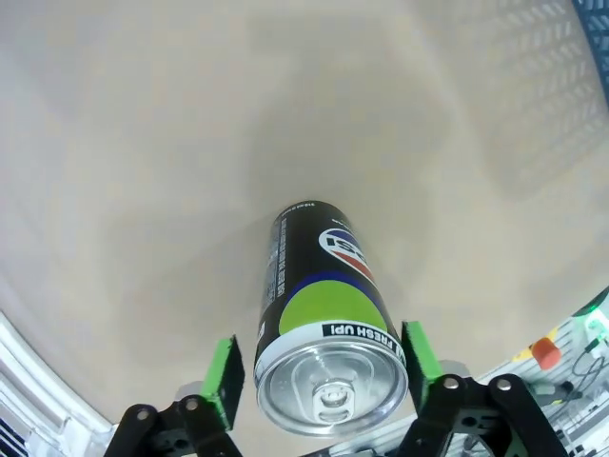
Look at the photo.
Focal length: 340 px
Can you see whether pixel (585,164) or pixel (517,387) is farther from the camera?
Pixel (585,164)

What depth would a depth sensor at the camera report for pixel (362,76)? Use mm.
192 mm

How far is pixel (54,195) from pixel (585,164)? Use mm.
429 mm

Which is at less depth: pixel (92,381) or pixel (72,288)?
Pixel (72,288)

